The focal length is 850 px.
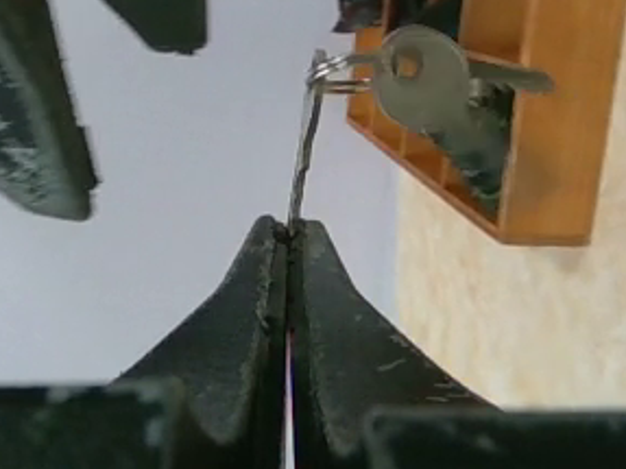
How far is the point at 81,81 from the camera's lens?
2.304 ft

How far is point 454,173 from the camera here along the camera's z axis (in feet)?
1.673

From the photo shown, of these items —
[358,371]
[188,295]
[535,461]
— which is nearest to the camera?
[535,461]

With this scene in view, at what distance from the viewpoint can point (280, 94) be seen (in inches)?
29.14

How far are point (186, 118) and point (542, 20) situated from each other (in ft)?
1.288

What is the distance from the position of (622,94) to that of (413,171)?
0.595 feet

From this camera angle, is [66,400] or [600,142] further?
[600,142]

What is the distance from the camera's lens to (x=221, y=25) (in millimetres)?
725

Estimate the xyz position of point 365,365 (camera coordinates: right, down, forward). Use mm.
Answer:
(5, 13, 87)

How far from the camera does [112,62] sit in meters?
0.706

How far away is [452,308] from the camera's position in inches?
24.44

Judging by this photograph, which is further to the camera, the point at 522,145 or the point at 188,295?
the point at 188,295

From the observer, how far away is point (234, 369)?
0.086 m

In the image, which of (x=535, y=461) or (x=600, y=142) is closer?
(x=535, y=461)

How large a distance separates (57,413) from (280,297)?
0.075m

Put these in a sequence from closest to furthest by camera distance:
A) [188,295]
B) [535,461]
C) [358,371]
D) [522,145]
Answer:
[535,461] < [358,371] < [522,145] < [188,295]

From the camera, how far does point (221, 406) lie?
75mm

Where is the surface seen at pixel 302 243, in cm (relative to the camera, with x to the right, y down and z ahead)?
(-0.2, 0.1, 13.2)

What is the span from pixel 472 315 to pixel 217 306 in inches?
19.72

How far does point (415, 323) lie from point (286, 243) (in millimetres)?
599

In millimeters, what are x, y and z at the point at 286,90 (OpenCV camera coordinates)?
(-23, -127, 741)

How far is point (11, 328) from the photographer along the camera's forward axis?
70.5 centimetres

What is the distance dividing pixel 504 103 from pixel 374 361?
350mm
